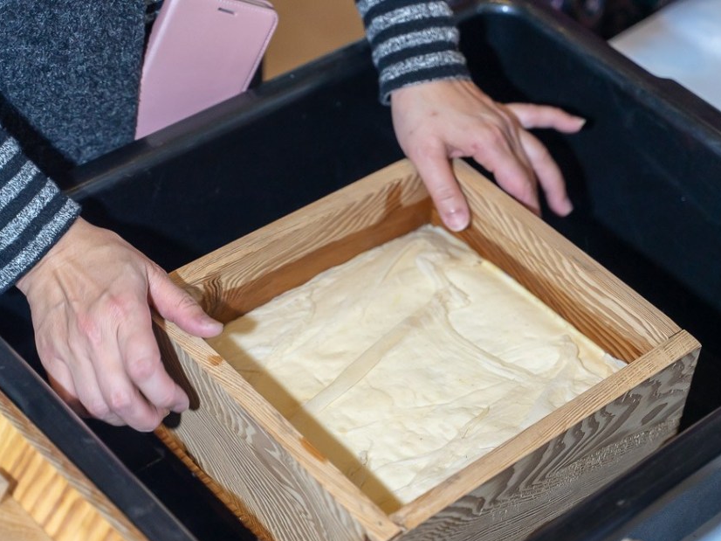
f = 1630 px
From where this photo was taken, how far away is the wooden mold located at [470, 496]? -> 104.3 centimetres
